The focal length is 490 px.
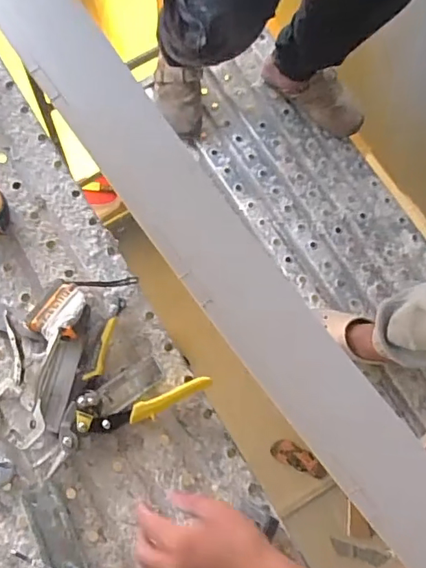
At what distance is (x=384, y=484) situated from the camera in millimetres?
753

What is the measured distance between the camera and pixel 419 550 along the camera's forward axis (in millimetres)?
724

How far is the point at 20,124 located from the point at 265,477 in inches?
73.04

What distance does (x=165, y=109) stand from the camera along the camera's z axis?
116.9 cm

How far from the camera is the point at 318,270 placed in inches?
45.19

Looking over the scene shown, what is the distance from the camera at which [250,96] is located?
1.240m

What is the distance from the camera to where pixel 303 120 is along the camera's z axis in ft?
3.984

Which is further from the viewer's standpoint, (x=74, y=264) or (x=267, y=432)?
(x=267, y=432)

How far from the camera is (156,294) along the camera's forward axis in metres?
2.051

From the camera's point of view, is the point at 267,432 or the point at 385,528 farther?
the point at 267,432

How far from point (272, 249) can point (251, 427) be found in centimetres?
125.7

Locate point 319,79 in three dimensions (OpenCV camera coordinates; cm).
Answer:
(22.3, -44.2, 115.4)

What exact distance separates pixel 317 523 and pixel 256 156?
164.1cm

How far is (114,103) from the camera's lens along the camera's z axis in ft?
2.830

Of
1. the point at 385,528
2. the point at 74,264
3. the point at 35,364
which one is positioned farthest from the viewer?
the point at 385,528

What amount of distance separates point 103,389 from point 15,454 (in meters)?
0.144

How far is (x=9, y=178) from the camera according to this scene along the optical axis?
26.89 inches

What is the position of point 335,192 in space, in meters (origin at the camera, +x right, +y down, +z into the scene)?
(0.273, -0.204, 1.197)

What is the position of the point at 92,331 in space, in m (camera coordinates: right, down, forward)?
(-0.165, 0.066, 0.645)

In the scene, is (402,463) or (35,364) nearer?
(35,364)

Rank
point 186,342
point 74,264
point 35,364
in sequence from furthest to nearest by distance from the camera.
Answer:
point 186,342 → point 74,264 → point 35,364

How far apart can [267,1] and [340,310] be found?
0.620 metres

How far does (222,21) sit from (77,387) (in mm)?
590
